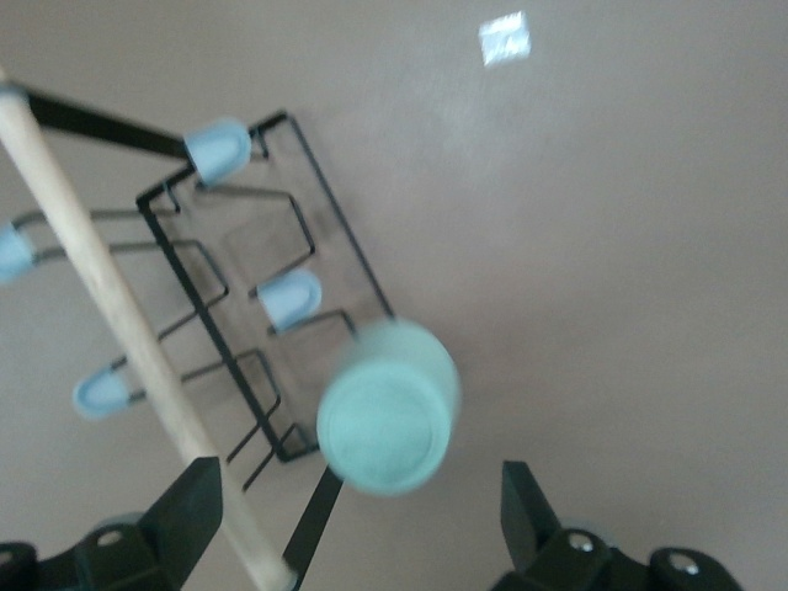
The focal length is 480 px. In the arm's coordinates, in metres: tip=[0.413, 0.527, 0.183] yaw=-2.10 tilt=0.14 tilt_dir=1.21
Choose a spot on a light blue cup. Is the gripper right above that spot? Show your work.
Light blue cup: at (389, 405)
Where the gripper would land: (389, 409)
Gap right in the image ≈ 0.000 m
Gap up in the image ≈ 0.001 m
Image right, in the arm's axes = (cos(yaw), sin(yaw)) = (cos(-2.10), sin(-2.10)) = (-0.505, -0.863)
Image up, in the arm's axes = (-sin(yaw), cos(yaw)) = (0.863, -0.505)
Move = gap right × image right + gap up × image up = 0.000 × (-0.505, -0.863) + 0.001 × (0.863, -0.505) = (0.001, -0.001) m
Goal = tip + move = (0.413, 0.527) + (0.001, -0.001) = (0.414, 0.526) m
Distance to move = √(0.001² + (-0.001)²) = 0.001 m
Lined up (within 0.02 m)? 0.001 < 0.02, so yes
